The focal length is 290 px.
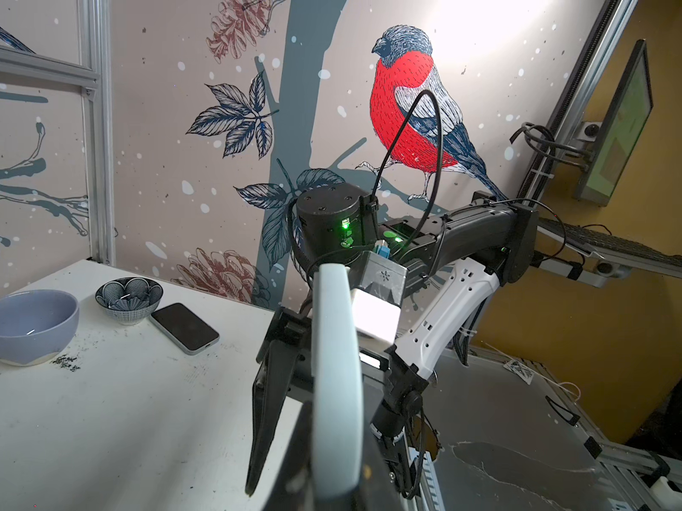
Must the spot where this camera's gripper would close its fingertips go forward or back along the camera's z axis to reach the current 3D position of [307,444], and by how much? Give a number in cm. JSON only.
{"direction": "back", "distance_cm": 2.3}

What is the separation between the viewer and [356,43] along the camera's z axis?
57.3 cm

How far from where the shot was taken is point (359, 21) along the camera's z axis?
0.559m

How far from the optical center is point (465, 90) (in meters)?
0.607

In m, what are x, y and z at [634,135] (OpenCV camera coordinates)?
(0.637, -0.245, 0.647)

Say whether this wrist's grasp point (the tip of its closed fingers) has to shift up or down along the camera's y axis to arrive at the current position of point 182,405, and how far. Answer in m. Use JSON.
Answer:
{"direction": "down", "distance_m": 0.181}

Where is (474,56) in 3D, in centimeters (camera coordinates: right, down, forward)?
(26.8, -37.7, 58.4)

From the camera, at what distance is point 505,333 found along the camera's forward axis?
2.899ft

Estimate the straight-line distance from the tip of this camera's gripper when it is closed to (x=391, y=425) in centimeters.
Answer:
45.0

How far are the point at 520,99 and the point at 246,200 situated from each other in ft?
2.121

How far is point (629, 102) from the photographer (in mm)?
501

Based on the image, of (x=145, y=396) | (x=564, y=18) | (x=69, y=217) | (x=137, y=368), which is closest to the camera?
(x=145, y=396)

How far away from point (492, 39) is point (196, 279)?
87.9cm

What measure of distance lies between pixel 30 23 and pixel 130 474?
2.397 feet

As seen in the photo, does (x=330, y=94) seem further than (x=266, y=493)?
Yes

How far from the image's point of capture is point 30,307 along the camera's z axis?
0.468 metres

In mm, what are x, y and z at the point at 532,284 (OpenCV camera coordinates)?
(530, 73, 824)

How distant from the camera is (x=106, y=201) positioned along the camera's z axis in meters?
0.719

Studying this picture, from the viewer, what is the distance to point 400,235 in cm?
35.0

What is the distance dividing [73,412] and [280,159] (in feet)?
1.816

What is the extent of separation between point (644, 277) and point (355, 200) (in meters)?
0.990

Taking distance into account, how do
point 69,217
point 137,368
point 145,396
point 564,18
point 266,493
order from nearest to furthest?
point 266,493 → point 145,396 → point 137,368 → point 564,18 → point 69,217

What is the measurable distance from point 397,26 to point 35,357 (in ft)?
2.717

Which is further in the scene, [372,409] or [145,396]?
[145,396]

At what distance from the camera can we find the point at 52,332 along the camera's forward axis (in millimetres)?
428

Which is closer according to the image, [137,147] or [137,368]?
[137,368]

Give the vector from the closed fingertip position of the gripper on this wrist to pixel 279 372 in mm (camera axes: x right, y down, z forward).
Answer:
(-38, 26, 101)
